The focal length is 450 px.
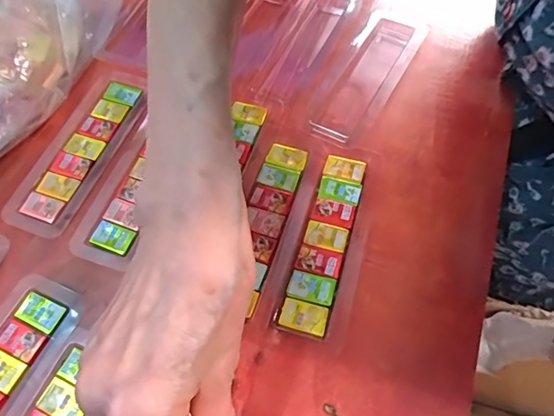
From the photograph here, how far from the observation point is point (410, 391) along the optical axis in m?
0.23

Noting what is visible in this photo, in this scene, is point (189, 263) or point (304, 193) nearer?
point (189, 263)

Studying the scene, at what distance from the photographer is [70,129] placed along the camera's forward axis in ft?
1.01

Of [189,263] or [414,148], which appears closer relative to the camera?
[189,263]

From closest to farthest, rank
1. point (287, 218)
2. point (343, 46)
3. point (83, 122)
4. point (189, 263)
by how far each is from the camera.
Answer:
point (189, 263) → point (287, 218) → point (83, 122) → point (343, 46)

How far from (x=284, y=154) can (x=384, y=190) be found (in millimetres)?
69

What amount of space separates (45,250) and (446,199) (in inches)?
9.96

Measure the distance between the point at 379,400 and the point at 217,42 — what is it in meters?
0.20

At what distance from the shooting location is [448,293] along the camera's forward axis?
10.27 inches

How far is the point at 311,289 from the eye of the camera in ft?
0.83

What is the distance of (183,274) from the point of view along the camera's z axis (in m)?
0.17

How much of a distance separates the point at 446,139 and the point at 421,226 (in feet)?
0.24

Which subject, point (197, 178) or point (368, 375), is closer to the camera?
point (197, 178)

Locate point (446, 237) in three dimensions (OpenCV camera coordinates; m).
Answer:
(0.103, 0.018, 0.279)

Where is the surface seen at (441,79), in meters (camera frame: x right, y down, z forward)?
(0.122, -0.095, 0.344)

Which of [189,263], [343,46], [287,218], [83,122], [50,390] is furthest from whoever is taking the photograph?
[343,46]

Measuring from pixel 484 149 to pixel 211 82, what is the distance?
0.663 feet

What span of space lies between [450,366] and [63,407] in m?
0.20

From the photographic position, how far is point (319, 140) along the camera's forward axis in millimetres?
310

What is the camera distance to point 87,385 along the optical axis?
160 millimetres

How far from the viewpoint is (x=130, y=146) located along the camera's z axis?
0.992 ft

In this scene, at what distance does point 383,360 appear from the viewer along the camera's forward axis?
0.24 metres

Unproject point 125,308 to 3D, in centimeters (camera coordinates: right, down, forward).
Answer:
(-6.0, 4.0, 17.4)
